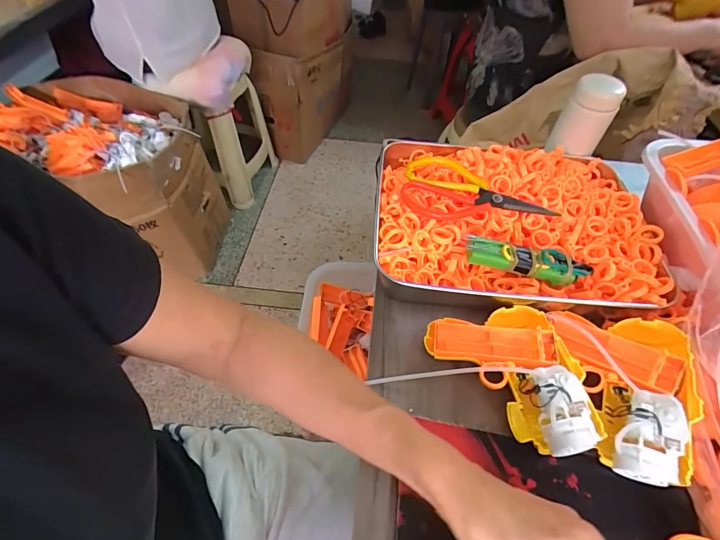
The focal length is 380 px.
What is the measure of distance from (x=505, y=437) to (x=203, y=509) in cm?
28.7

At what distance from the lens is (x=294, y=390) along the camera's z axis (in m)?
0.28

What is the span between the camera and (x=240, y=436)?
453 millimetres

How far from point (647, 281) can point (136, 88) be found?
140.1 centimetres

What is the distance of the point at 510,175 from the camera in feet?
1.49

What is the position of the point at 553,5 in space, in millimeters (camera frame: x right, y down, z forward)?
(398, -544, 788)

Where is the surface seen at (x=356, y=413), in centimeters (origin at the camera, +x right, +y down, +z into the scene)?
(-0.2, 9.9, 26.5)

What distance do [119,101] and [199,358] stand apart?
131.2cm

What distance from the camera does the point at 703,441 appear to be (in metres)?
0.32

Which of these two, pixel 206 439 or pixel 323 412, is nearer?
pixel 323 412

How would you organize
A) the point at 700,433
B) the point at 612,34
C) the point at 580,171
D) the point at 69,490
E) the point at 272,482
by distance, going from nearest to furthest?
the point at 69,490 → the point at 700,433 → the point at 272,482 → the point at 580,171 → the point at 612,34

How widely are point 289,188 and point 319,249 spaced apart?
1.166 ft

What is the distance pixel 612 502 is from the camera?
0.31 metres

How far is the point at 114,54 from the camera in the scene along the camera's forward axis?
44.41 inches

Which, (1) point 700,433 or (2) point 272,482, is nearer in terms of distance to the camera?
(1) point 700,433

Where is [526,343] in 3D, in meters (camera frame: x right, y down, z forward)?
(0.159, 0.071, 0.366)

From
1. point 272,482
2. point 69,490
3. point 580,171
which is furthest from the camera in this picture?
point 580,171

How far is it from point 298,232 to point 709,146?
1.17 m

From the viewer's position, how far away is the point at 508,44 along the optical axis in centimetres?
88.4

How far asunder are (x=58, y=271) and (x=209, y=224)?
117.6 cm

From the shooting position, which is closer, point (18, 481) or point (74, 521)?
point (18, 481)

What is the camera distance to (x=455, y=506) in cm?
22.6

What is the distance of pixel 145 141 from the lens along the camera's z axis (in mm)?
1038
